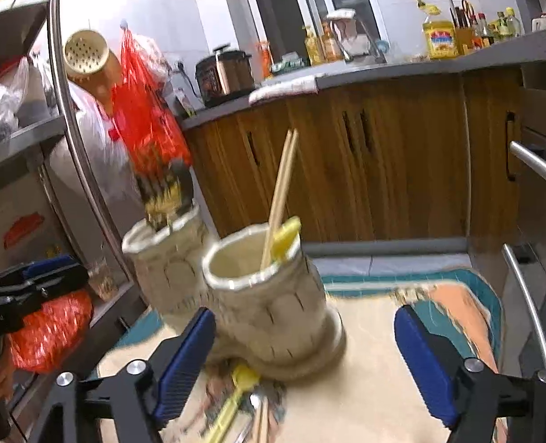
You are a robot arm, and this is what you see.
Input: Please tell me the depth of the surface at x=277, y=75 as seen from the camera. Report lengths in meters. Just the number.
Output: 1.489
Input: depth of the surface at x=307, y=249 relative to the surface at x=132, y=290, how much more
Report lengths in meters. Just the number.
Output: 0.694
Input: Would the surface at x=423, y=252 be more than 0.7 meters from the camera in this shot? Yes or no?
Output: yes
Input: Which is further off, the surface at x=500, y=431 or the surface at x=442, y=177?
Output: surface at x=442, y=177
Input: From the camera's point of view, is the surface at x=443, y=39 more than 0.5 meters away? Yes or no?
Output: yes
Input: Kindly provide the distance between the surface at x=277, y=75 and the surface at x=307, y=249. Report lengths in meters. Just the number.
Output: 1.042
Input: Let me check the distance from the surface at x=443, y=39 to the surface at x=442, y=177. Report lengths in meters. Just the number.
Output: 0.686
